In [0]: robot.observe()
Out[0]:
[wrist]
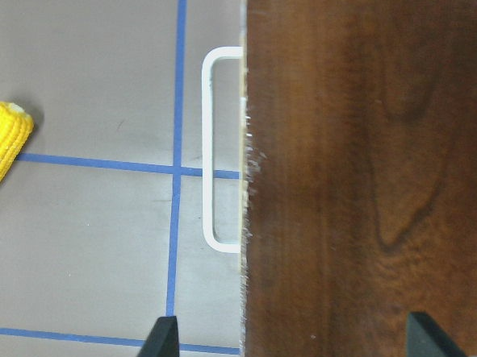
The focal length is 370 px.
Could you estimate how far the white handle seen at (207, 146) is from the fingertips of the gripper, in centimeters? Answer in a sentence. It measures 32.7 cm.
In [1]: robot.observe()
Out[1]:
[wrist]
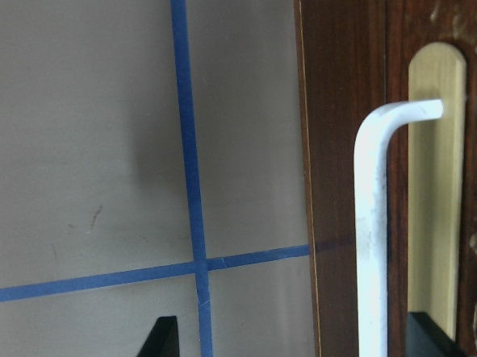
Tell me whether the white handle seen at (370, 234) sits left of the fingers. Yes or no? no
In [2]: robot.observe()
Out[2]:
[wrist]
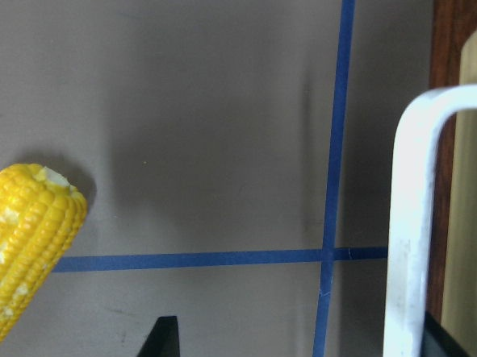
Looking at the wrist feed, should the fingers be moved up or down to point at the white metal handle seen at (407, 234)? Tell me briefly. Needs to go up.
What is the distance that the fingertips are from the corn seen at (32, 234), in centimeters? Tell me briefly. My estimate: 13.1 cm.
